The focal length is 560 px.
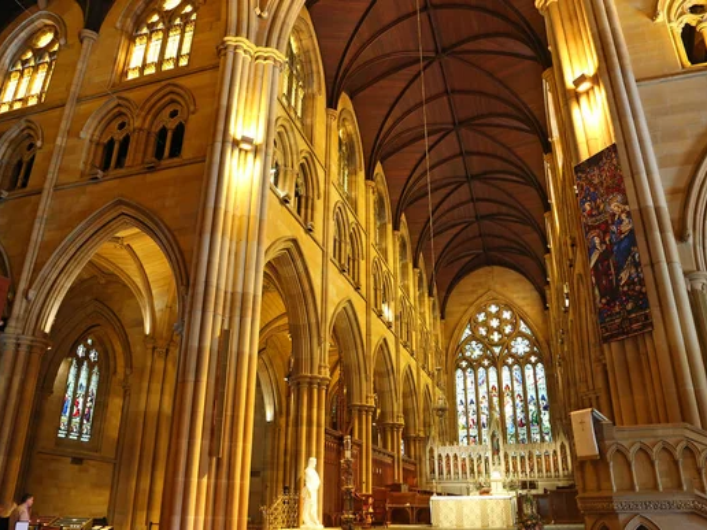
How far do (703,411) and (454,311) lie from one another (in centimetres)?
2699

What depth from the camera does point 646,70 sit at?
31.4 feet

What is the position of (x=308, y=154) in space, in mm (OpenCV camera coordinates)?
(-1235, -3075, 15609)

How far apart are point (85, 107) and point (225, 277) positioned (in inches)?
277

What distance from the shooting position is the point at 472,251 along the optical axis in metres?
32.0

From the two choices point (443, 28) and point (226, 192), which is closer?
point (226, 192)

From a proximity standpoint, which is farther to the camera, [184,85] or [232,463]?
[184,85]

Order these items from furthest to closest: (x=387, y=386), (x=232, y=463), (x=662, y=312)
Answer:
(x=387, y=386) → (x=232, y=463) → (x=662, y=312)

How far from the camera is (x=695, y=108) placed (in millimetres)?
9056

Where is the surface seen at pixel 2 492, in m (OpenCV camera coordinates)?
(-6.76, 4.37, 10.79)

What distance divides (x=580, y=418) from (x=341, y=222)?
12.3m

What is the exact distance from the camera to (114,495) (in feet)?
51.3

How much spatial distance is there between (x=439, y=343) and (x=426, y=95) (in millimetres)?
15732

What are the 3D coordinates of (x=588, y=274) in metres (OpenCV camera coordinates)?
(3.78, 0.15, 9.09)

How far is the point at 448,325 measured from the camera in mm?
33636

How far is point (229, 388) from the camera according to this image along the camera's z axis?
988cm

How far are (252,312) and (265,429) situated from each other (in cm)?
1257

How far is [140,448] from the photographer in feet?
49.8

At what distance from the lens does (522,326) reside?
106ft

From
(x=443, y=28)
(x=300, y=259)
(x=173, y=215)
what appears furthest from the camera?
(x=443, y=28)

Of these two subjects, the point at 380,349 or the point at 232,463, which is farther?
the point at 380,349

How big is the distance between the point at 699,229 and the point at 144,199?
10.4 meters

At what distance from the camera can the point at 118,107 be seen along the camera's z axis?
45.4 ft
